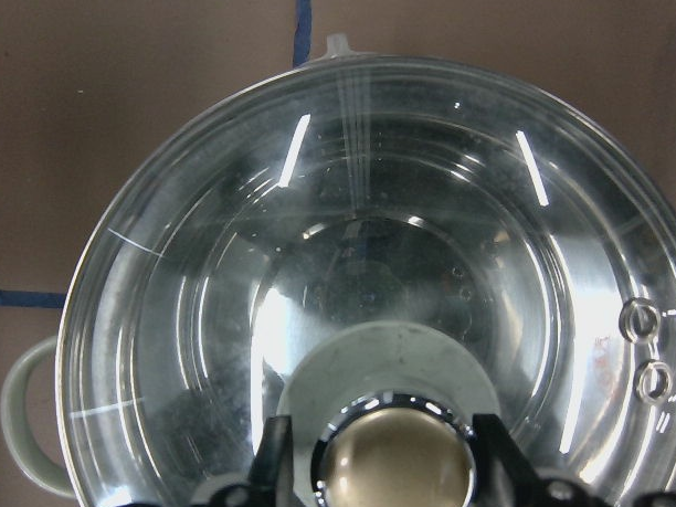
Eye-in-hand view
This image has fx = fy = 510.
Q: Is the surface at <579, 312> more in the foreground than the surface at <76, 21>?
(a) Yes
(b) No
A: a
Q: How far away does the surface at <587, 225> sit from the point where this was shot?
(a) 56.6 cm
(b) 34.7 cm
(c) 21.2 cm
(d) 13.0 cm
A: c
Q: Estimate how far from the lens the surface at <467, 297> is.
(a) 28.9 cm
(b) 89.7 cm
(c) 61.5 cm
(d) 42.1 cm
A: a
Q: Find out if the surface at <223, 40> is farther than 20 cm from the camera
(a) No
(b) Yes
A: b
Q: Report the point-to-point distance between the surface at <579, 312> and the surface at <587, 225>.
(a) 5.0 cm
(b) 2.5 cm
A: a
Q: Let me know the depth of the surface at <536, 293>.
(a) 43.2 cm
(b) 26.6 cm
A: b
